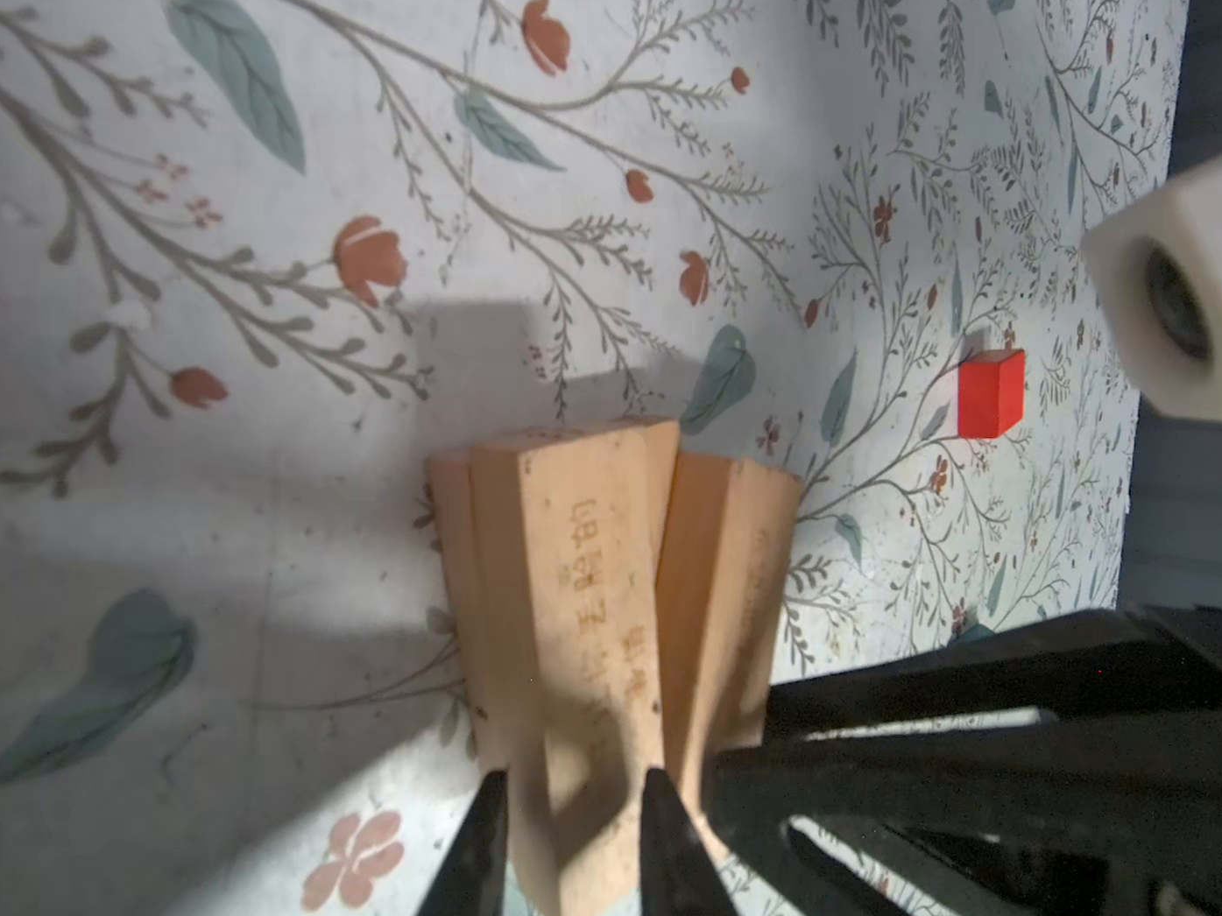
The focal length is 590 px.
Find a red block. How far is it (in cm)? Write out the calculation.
Pixel: (990, 377)
Endpoints: (958, 394), (1023, 394)
Span in pixels = 1023 − 958 = 65 px
True span ≈ 2.7 cm
Distance = focal length × true span ÷ span in pixels = 590 × 2.7 ÷ 65 = 24.5 cm
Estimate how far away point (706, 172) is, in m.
0.14
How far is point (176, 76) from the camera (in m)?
0.08
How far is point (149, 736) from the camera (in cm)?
8.1
